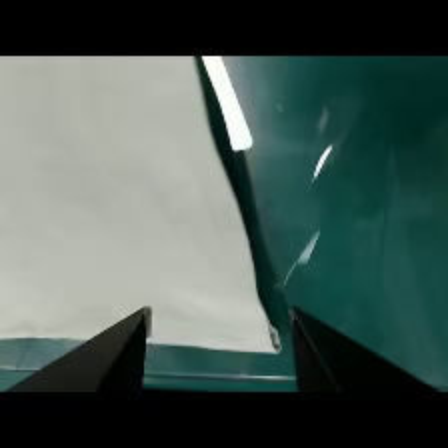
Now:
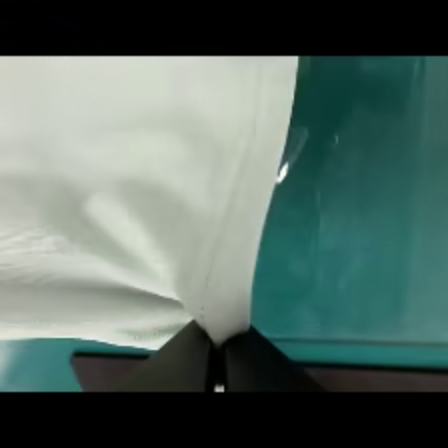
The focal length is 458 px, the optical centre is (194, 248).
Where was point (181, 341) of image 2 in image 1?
on the gripper
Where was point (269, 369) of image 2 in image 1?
on the gripper
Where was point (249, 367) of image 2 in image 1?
on the gripper
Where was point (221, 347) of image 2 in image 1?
on the gripper
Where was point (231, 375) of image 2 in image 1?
on the gripper
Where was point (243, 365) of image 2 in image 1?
on the gripper
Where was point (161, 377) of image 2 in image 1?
on the gripper
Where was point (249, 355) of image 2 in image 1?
on the gripper
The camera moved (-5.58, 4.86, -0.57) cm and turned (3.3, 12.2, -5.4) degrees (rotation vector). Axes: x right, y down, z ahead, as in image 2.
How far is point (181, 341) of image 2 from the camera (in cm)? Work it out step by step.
In image 1: it moves with the camera, so can't triangulate
Depth ≈ 13.4 cm
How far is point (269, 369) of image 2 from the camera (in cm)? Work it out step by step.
In image 1: it moves with the camera, so can't triangulate
Depth ≈ 11.5 cm
